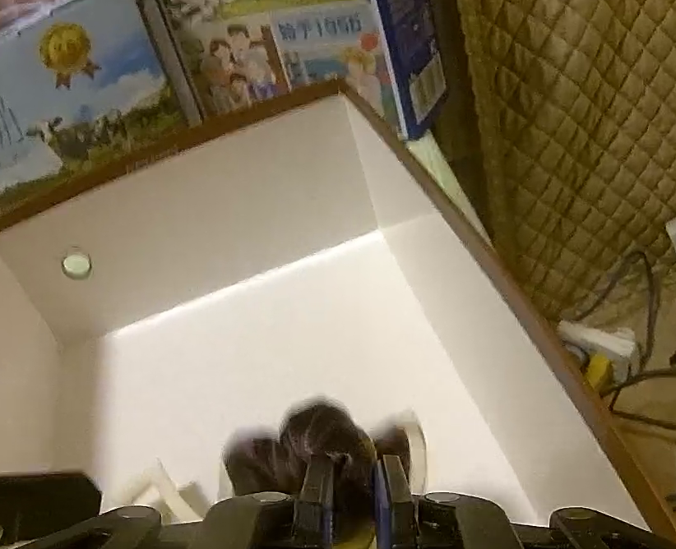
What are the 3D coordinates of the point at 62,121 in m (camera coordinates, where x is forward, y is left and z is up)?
(0.501, 0.245, 0.140)

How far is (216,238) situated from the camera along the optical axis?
393mm

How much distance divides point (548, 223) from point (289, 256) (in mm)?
365

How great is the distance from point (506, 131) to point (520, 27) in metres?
0.109

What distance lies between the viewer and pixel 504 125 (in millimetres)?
595

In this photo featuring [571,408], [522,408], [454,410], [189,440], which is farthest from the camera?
[189,440]

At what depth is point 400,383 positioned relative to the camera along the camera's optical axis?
31.6cm

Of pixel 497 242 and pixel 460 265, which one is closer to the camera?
pixel 460 265

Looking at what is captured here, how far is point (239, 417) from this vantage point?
32.7 cm

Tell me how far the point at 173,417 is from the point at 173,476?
4.2 cm

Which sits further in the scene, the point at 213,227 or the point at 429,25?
the point at 429,25

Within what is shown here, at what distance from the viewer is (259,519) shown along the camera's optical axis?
3.44 inches

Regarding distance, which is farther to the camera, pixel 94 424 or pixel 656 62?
pixel 656 62

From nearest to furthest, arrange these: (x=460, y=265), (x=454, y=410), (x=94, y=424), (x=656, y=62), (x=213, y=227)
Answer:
(x=460, y=265) → (x=454, y=410) → (x=94, y=424) → (x=213, y=227) → (x=656, y=62)

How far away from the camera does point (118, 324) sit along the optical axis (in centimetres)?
41.0

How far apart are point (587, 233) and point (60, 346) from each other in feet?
1.849

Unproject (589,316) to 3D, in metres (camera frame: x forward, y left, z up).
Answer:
(0.712, -0.308, -0.048)

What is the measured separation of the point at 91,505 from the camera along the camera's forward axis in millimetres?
151

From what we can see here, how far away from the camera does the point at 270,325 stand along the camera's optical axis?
377 millimetres

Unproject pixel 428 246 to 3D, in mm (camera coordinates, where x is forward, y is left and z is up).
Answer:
(282, -41, 13)

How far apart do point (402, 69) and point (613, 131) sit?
0.925 ft

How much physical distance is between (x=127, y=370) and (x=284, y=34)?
11.76 inches

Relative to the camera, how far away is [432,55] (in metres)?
0.515
